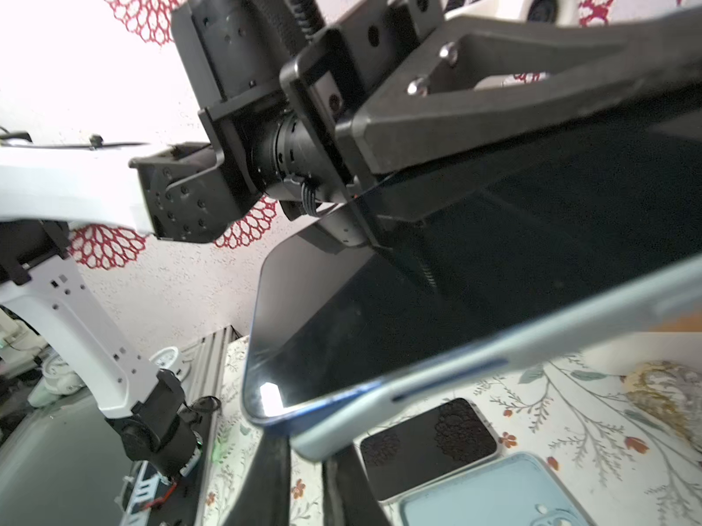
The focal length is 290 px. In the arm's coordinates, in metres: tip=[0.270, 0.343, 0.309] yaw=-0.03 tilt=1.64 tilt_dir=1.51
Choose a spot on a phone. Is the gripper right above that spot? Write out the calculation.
Phone: pixel (441, 441)
Spot straight below the gripper: below the image
Gap right in the image ≈ 0.063 m
Gap up in the image ≈ 0.176 m
Image right, in the arm's axes = (cos(yaw), sin(yaw)) = (cos(-0.03), sin(-0.03)) = (1.000, -0.030)
Image up, in the arm's axes = (-sin(yaw), cos(yaw)) = (0.030, 1.000)
Move = gap right × image right + gap up × image up = 0.063 × (1.000, -0.030) + 0.176 × (0.030, 1.000) = (0.068, 0.174) m
Target = tip + move = (0.270, 0.343) + (0.068, 0.174) = (0.338, 0.517) m
Length of the move = √(0.068² + 0.174²) = 0.187 m
Lined up (within 0.02 m)? 0.187 ≥ 0.02, so no
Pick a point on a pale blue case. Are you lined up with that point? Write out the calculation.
Pale blue case: pixel (509, 492)
Spot straight below the gripper: below the image
Gap right in the image ≈ 0.104 m
Gap up in the image ≈ 0.120 m
Image right, in the arm's axes = (cos(yaw), sin(yaw)) = (cos(-0.03), sin(-0.03)) = (1.000, -0.030)
Image up, in the arm's axes = (-sin(yaw), cos(yaw)) = (0.030, 1.000)
Move = gap right × image right + gap up × image up = 0.104 × (1.000, -0.030) + 0.120 × (0.030, 1.000) = (0.108, 0.117) m
Target = tip + move = (0.270, 0.343) + (0.108, 0.117) = (0.378, 0.460) m
Length of the move = √(0.108² + 0.117²) = 0.159 m
Lined up (within 0.02 m)? 0.159 ≥ 0.02, so no
